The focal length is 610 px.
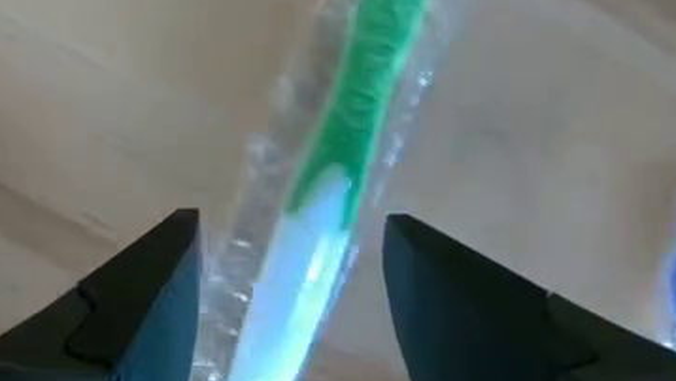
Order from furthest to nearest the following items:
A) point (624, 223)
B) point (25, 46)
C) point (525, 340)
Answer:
point (624, 223), point (25, 46), point (525, 340)

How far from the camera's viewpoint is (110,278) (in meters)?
0.077

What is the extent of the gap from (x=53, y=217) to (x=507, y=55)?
0.312 ft

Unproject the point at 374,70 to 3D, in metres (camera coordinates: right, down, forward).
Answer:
(0.007, -0.023, 0.119)

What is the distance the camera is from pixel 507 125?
0.125 metres

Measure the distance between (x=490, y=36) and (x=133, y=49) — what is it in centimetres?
6.8

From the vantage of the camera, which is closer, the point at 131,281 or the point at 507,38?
the point at 131,281

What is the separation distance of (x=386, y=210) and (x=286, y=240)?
21 mm

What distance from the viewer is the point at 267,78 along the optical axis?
0.117 meters

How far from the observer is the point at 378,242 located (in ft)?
0.417

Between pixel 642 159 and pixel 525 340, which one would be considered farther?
pixel 642 159

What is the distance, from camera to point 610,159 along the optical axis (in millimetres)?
129

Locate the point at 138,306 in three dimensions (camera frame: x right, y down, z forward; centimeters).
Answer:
(-2.3, 1.3, 6.9)

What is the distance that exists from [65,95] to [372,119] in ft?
0.199

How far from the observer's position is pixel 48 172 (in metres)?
0.116

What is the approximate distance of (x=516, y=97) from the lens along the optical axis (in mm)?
124

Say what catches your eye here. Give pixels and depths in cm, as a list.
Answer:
- green-and-white toothbrush [361,131]: 12.1 cm

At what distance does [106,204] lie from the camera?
11.9 cm
